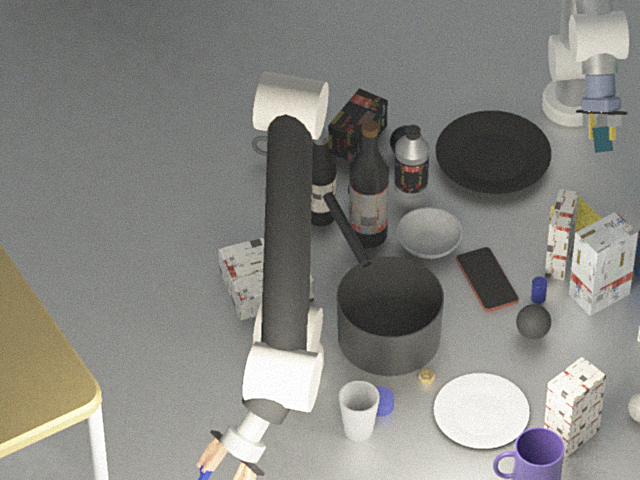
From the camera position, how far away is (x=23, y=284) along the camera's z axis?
4388 mm

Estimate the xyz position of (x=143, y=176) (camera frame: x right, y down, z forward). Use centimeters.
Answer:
(-35.2, -12.7, 518.8)

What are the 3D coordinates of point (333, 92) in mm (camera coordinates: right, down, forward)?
(28, -303, 5346)

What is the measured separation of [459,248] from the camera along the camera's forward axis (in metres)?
5.058

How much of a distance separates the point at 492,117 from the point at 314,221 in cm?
45.7

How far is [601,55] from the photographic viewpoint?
16.172ft

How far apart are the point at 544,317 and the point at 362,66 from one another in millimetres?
807

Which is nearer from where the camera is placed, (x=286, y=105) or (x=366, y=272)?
(x=286, y=105)

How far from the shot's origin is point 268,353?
166.13 inches

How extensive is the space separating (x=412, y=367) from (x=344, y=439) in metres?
0.203

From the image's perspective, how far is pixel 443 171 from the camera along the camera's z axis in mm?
5167

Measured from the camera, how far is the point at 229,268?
4.945m

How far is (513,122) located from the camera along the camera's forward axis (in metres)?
5.266

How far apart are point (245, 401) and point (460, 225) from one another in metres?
0.945

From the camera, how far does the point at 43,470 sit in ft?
15.419

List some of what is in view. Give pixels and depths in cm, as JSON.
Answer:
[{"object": "box", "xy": [602, 263], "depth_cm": 484.3}, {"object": "phone", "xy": [487, 279], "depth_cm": 499.3}]

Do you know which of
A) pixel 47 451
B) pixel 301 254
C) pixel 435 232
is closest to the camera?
pixel 301 254

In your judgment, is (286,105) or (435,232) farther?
(435,232)
